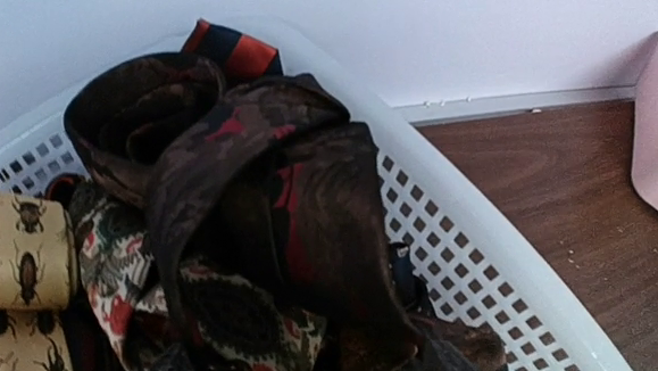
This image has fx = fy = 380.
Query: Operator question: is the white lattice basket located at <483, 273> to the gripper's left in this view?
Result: no
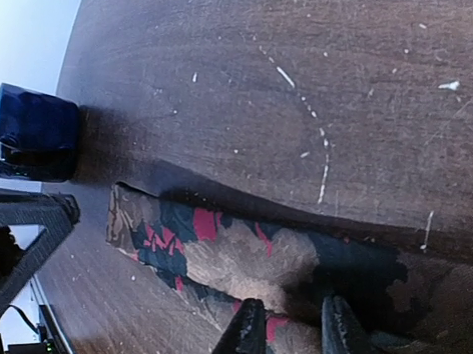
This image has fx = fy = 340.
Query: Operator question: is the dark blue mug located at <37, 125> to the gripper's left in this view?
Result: yes
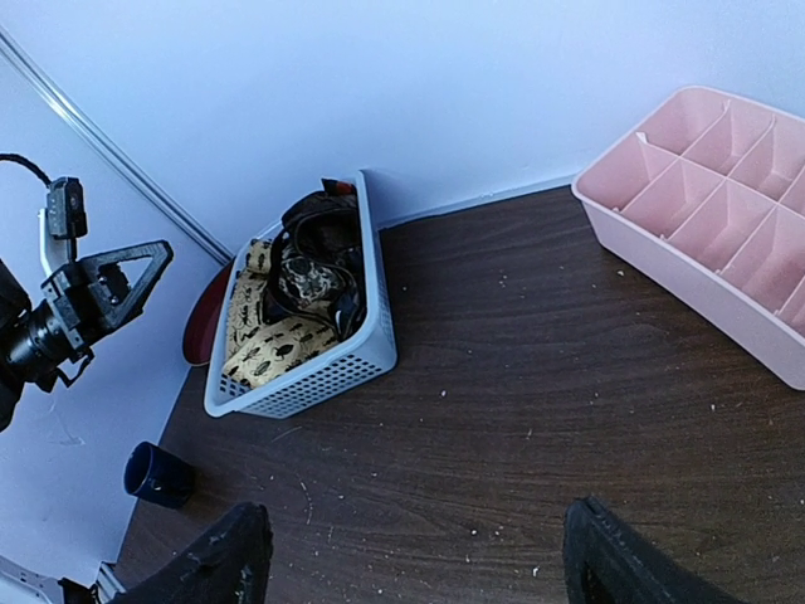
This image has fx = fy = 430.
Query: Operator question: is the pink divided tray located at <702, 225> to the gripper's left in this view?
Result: no
